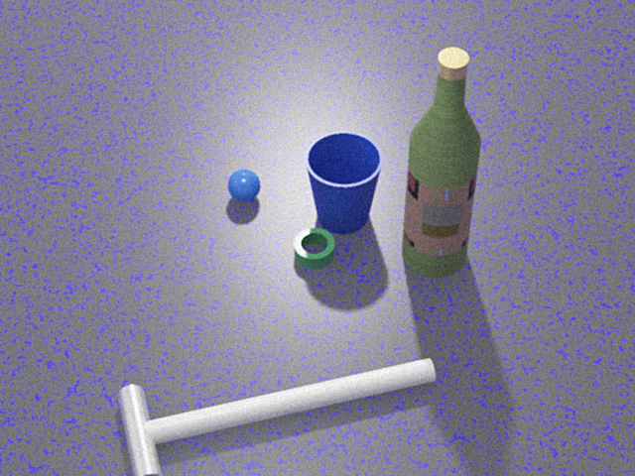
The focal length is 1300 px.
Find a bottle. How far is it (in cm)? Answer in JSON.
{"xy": [442, 176], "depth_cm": 136.9}
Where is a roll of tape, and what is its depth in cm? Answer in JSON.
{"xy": [314, 239], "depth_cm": 152.7}
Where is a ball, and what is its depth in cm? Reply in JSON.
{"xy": [244, 185], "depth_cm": 154.6}
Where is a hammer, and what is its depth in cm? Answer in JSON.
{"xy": [252, 409], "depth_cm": 135.3}
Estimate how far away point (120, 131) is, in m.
1.656
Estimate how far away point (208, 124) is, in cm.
166.3
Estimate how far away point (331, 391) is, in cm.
136.8
